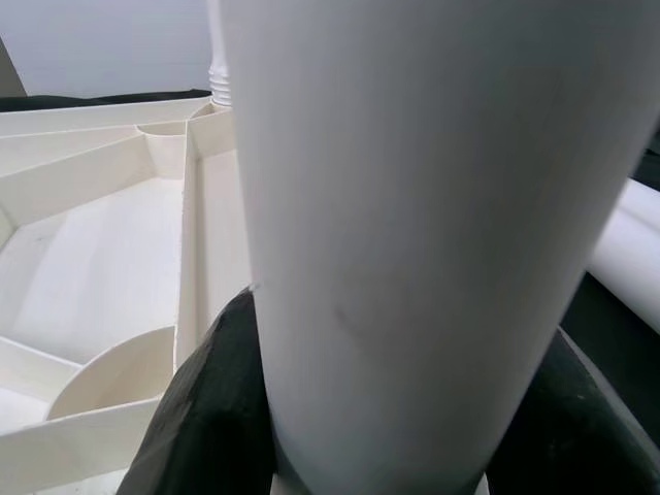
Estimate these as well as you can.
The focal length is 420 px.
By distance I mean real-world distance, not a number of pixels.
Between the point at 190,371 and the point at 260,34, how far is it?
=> 0.047 m
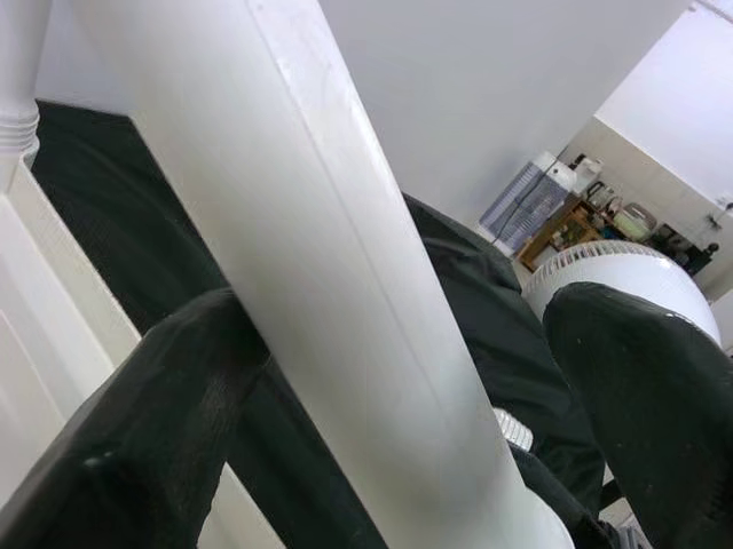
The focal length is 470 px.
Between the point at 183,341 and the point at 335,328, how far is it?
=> 0.023 m
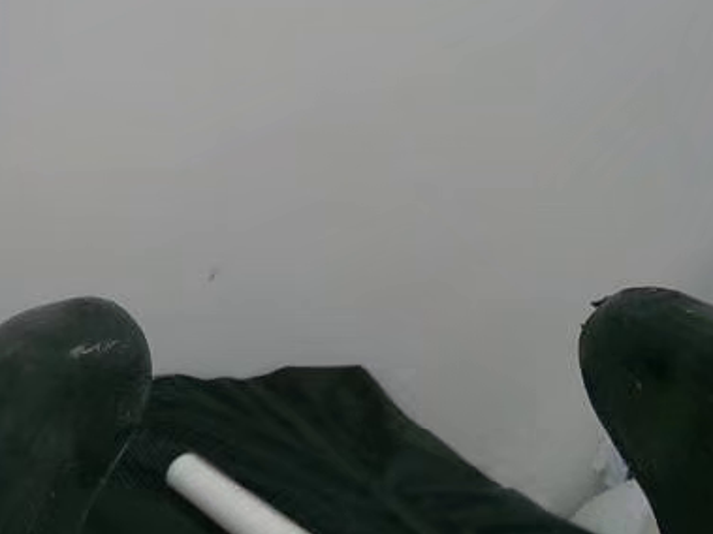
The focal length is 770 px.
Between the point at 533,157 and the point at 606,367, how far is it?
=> 0.780 m
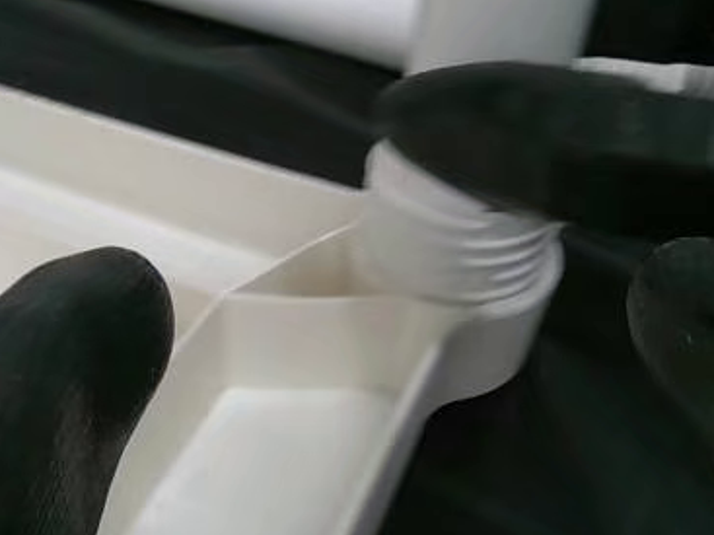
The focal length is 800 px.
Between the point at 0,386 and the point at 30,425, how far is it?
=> 0.004 m
